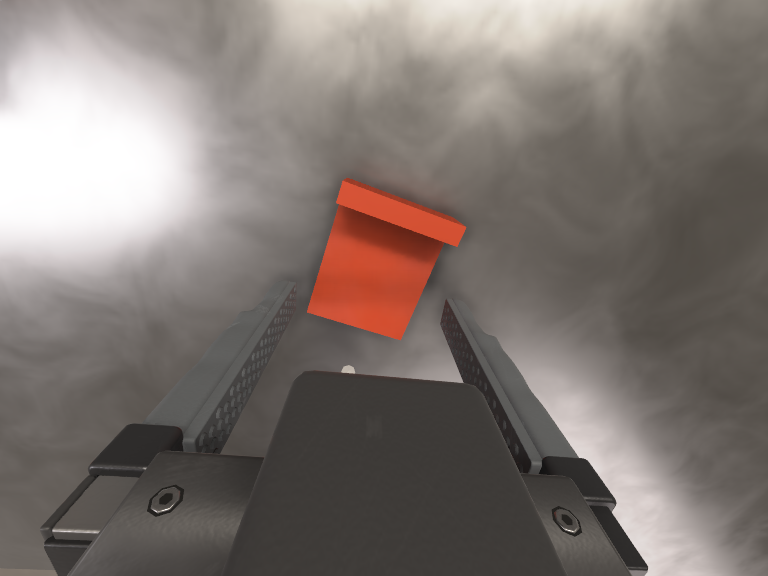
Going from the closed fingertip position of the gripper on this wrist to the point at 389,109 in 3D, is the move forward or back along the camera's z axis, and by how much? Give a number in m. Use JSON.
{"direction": "back", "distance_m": 0.024}

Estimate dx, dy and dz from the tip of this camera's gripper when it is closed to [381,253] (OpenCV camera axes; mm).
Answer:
(6, -28, 0)

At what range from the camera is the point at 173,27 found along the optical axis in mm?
130

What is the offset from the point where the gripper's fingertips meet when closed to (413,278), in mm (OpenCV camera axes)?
(24, -14, 6)

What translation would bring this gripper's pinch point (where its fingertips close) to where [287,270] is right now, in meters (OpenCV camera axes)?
(-0.048, -0.019, 0.006)

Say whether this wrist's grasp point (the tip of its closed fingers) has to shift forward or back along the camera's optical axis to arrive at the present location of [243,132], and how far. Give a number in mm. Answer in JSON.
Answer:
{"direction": "back", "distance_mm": 22}

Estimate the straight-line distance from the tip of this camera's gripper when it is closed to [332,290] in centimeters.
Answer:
2.5

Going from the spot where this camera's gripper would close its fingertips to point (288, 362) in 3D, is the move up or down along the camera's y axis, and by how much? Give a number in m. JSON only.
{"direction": "down", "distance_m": 0.040}

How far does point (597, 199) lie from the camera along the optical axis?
0.164 m

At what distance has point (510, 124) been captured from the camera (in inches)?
5.85

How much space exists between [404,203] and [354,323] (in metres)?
0.081

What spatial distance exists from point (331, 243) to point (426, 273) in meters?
0.056

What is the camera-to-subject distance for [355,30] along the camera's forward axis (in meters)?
0.133

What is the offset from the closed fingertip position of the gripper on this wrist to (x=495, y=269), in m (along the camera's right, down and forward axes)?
(0.073, -0.020, 0.010)

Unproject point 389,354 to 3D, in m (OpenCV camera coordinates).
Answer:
(0.004, 0.044, 0.199)

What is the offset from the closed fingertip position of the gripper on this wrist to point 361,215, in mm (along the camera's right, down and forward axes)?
(-5, -47, -9)

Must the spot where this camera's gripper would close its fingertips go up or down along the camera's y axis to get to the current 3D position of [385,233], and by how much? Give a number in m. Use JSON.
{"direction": "up", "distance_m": 0.038}

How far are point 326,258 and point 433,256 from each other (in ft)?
0.195

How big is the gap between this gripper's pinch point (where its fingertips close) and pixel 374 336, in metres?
0.033

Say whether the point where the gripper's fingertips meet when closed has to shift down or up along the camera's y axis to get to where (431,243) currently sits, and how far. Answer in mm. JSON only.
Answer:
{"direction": "up", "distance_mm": 33}
